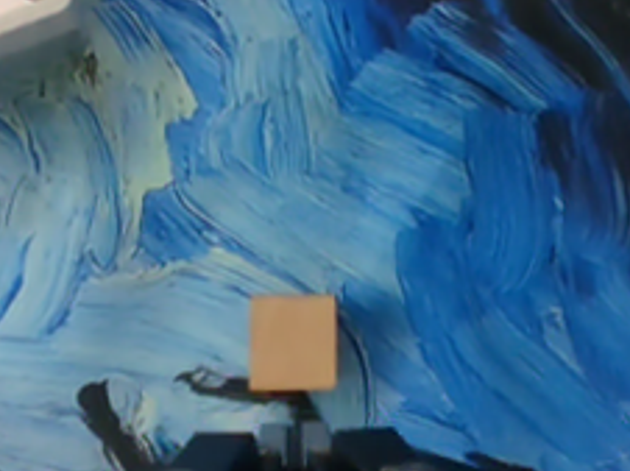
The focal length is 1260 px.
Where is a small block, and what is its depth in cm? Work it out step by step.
Pixel: (294, 321)
Opposite edges: (292, 296), (292, 391)
Apparent size = 391 - 296 = 95 px
Real size ≈ 3.0 cm
Distance = focal length * real size / apparent size = 1260 * 3.0 / 95 = 39.8 cm
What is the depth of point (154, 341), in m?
0.432
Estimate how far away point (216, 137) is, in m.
0.442
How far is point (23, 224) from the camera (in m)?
0.433
